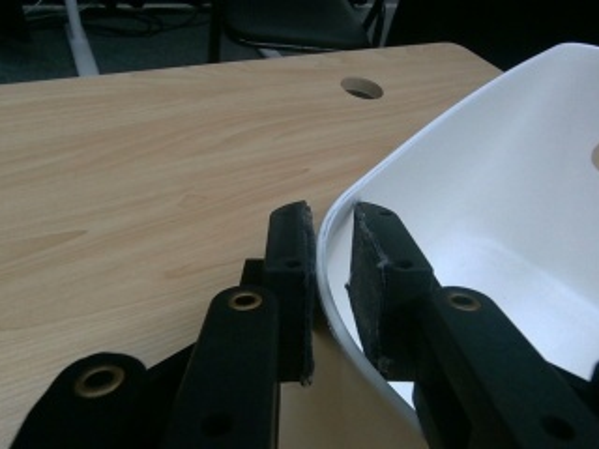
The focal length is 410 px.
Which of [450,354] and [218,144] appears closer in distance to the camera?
[450,354]

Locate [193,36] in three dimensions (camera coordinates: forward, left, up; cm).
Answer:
(181.5, 47.7, 84.7)

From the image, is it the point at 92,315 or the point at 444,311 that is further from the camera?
the point at 92,315

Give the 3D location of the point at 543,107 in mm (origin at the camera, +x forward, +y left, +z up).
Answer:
(236, -141, 68)

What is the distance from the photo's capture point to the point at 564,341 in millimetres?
245

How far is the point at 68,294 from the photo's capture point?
0.228 meters

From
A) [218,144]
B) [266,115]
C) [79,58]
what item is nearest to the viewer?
[218,144]

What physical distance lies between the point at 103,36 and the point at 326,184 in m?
1.750

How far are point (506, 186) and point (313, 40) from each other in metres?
0.832

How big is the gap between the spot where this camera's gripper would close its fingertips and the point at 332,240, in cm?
1.0

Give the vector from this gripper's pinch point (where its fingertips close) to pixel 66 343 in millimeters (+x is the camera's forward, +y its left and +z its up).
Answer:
(95, 129, -55)

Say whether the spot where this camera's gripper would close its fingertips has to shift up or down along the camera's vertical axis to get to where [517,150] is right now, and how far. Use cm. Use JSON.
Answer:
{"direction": "up", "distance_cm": 5.3}

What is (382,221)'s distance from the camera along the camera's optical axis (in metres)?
0.097

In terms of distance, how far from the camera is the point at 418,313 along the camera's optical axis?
77 millimetres

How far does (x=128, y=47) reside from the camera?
5.397 feet

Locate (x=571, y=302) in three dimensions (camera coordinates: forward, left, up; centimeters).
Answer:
(26.4, -17.6, -5.0)

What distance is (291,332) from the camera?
80mm

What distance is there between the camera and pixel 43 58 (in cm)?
148.1

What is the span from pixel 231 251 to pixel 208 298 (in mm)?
39

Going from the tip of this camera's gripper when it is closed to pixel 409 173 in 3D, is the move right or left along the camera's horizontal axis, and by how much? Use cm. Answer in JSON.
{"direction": "right", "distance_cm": 3.9}

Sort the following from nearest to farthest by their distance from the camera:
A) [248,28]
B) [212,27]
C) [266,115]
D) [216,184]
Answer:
[216,184]
[266,115]
[248,28]
[212,27]

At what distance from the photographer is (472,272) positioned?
26.7 cm

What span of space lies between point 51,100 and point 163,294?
23.0cm

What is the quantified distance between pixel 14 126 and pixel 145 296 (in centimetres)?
20.0

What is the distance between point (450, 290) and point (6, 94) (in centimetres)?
40.5

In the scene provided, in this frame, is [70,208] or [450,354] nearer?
[450,354]

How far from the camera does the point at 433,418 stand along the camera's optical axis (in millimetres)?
69
